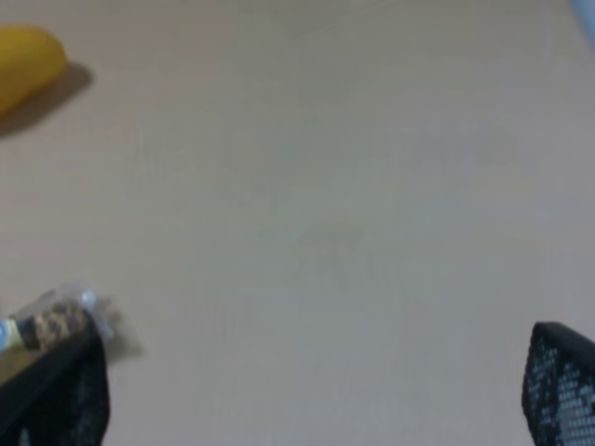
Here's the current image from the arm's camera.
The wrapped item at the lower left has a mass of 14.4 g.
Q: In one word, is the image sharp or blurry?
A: Blurry
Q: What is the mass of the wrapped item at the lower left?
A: The wrapped item at the lower left has a mass of 14.4 g.
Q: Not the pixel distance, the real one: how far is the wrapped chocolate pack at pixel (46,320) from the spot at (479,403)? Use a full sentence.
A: Measured in 3D, the distance from the wrapped chocolate pack at pixel (46,320) to the spot at (479,403) is 28.1 cm.
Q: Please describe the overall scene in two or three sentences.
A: The view looks onto a plain, light-coloured surface that is largely empty. A rounded yellow object is partly visible at the upper left, a brown item in shiny clear wrapping lies at the lower left, and a sliver of blue appears at the upper right. Dark, textured gripper fingers enter the frame at both lower corners.
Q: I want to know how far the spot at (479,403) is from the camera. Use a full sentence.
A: The distance from the camera to the spot at (479,403) is 37.4 cm.
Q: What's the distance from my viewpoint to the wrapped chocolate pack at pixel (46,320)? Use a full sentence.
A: The camera is separated from the wrapped chocolate pack at pixel (46,320) by 35.6 cm.
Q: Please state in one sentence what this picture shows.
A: The picture shows a mostly bare, pale surface with a yellow object and a partly transparent wrapped item at its left side, framed by dark gripper fingers at the lower corners.
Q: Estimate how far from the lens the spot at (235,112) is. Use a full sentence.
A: From where the picture was taken, the spot at (235,112) is about 49.9 cm away.
